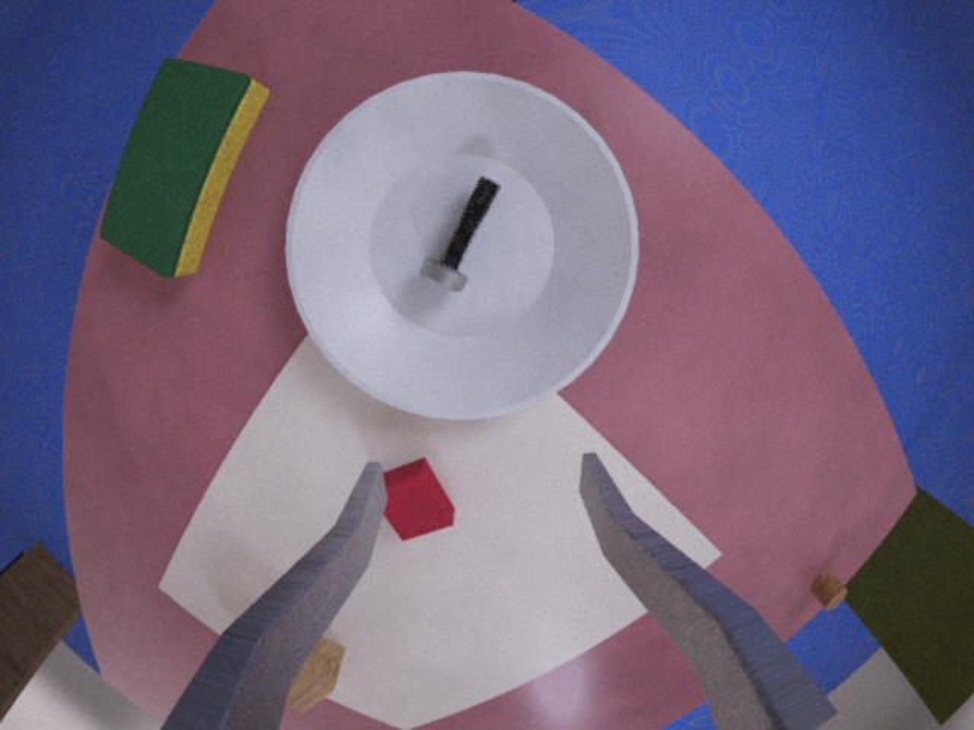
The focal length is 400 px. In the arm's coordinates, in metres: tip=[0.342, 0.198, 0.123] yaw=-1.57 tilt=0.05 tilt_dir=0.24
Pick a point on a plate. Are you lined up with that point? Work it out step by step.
Plate: pixel (516, 263)
Spot straight below the gripper: (481, 416)
Gap right in the image: about 0.016 m
Gap up in the image: about 0.060 m
Image right, in the arm's axes = (cos(yaw), sin(yaw)) = (cos(-1.57), sin(-1.57)) = (0.001, -1.000)
Image up, in the arm's axes = (-sin(yaw), cos(yaw)) = (1.000, 0.001)
Move = gap right * image right + gap up * image up = 0.016 * (0.001, -1.000) + 0.060 * (1.000, 0.001) = (0.060, -0.016) m
Target = tip + move = (0.342, 0.198) + (0.060, -0.016) = (0.402, 0.182) m
Distance to move = sqrt(0.060^2 + (-0.016)^2) = 0.062 m
Lined up (within 0.02 m)? 0.062 >= 0.02, so no
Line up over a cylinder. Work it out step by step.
Cylinder: pixel (828, 590)
Spot straight below the gripper: (481, 416)
Gap right in the image: about 0.304 m
Gap up in the image: about -0.202 m
Image right, in the arm's axes = (cos(yaw), sin(yaw)) = (cos(-1.57), sin(-1.57)) = (0.001, -1.000)
Image up, in the arm's axes = (-sin(yaw), cos(yaw)) = (1.000, 0.001)
Move = gap right * image right + gap up * image up = 0.304 * (0.001, -1.000) + (-0.202) * (1.000, 0.001) = (-0.202, -0.304) m
Target = tip + move = (0.342, 0.198) + (-0.202, -0.304) = (0.140, -0.106) m
Distance to move = sqrt((-0.202)^2 + (-0.304)^2) = 0.365 m
Lined up to begin with (within 0.02 m)? 0.365 >= 0.02, so no
